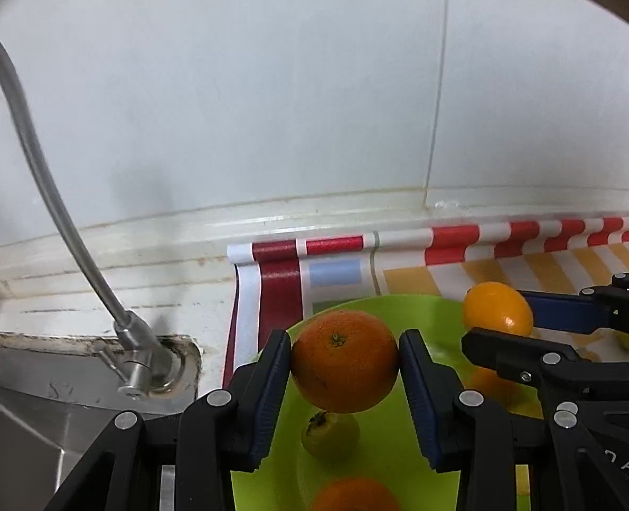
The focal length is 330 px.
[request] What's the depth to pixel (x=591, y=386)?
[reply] 6.6 centimeters.
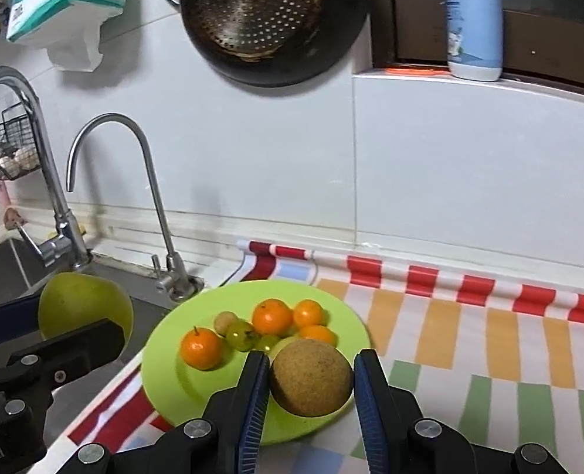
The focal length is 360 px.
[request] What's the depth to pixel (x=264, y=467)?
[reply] 23.1 centimeters.
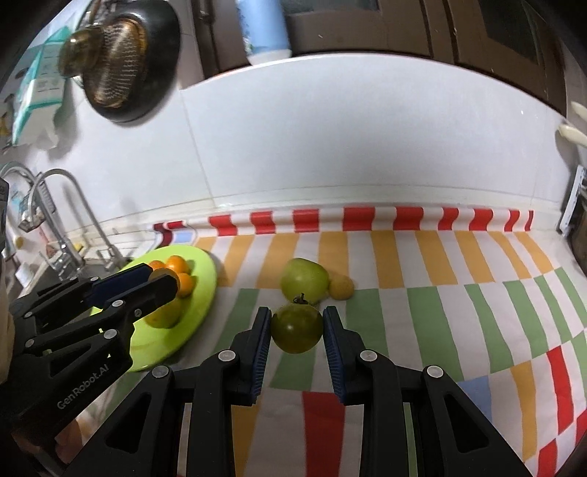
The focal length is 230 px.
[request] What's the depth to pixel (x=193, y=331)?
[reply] 20.1 centimeters.
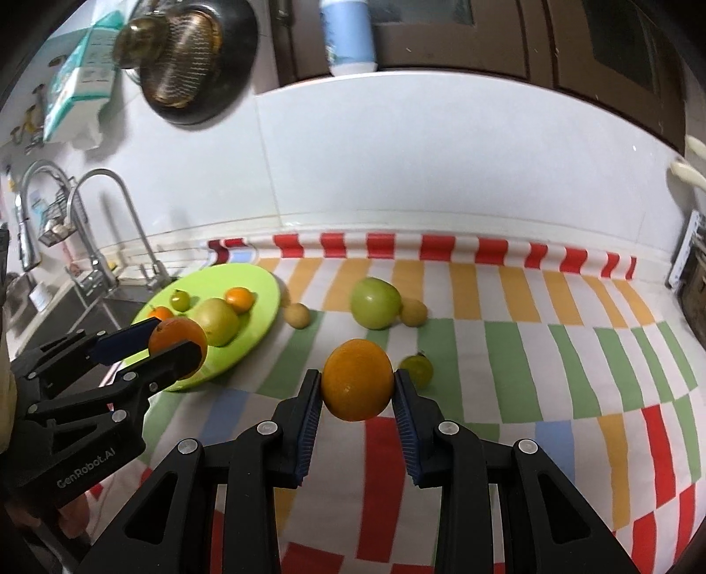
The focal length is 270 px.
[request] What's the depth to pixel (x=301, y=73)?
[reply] 28.2 centimeters.
